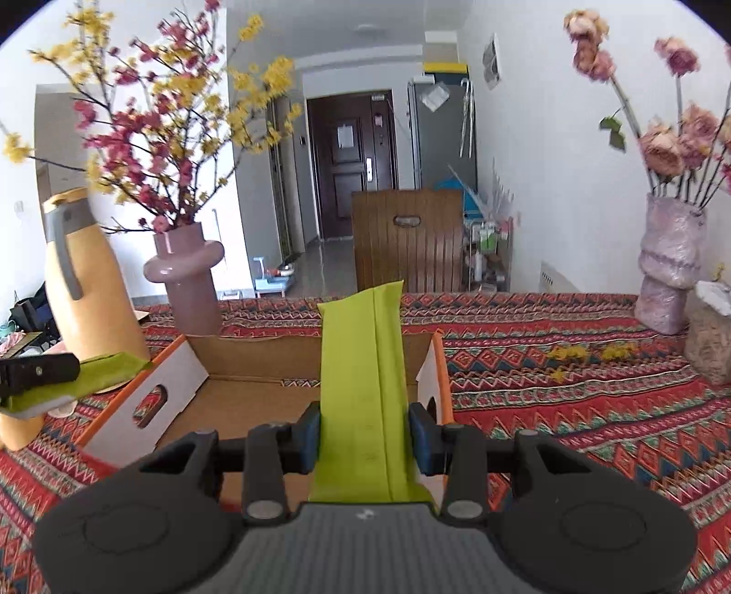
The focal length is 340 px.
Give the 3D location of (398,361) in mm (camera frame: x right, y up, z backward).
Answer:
(13, -13, -141)

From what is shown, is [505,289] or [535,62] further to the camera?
[505,289]

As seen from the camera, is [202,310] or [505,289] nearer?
[202,310]

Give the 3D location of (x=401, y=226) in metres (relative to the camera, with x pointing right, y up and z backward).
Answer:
(0.121, 0.358, -1.133)

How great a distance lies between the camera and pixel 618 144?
0.38 metres

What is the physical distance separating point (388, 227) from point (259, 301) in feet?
2.03

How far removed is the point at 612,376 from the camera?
0.36 metres

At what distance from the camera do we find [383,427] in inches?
4.67

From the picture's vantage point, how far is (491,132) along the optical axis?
2023mm

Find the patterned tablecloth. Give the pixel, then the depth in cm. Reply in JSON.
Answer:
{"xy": [570, 411], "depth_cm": 32.1}

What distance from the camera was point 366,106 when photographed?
12.760ft

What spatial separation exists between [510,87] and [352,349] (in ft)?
6.70

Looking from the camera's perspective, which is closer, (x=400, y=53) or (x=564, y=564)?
(x=564, y=564)

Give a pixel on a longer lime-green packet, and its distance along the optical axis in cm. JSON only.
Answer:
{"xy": [362, 365], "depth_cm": 14.0}

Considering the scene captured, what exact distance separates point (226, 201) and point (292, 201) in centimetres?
121.3

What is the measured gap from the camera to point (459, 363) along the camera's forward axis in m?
0.43

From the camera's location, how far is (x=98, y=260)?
0.37 meters

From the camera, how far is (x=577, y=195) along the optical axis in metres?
0.99

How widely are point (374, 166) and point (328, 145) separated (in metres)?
0.71
